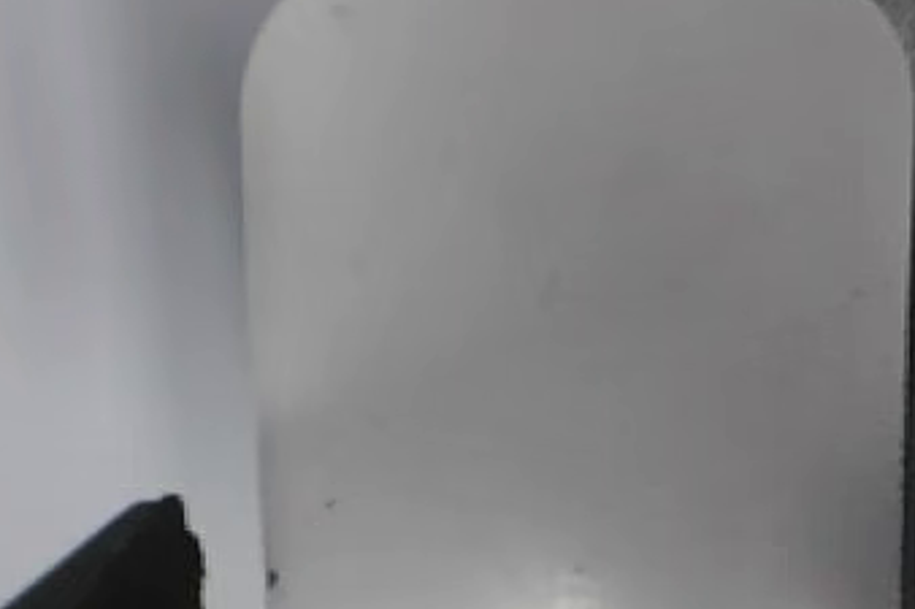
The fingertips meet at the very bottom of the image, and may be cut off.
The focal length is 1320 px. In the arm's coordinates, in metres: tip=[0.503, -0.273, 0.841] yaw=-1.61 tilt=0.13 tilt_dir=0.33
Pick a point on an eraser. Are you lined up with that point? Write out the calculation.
Eraser: at (577, 431)
Going straight down, the gripper lands at: (571, 515)
Error right in the picture ≈ 0.001 m
Error up in the picture ≈ 0.009 m
Picture right, in the arm's axes = (cos(yaw), sin(yaw)) = (cos(-1.61), sin(-1.61)) = (-0.039, -0.999)
Picture up, in the arm's axes = (-sin(yaw), cos(yaw)) = (0.999, -0.039)
Move = error right · picture right + error up · picture up = 0.001 · (-0.039, -0.999) + 0.009 · (0.999, -0.039) = (0.009, -0.001) m
Goal = tip + move = (0.503, -0.273) + (0.009, -0.001) = (0.512, -0.274) m
Distance to move = √(0.009² + (-0.001)²) = 0.009 m
Lined up (within 0.02 m)? 0.009 < 0.02, so yes
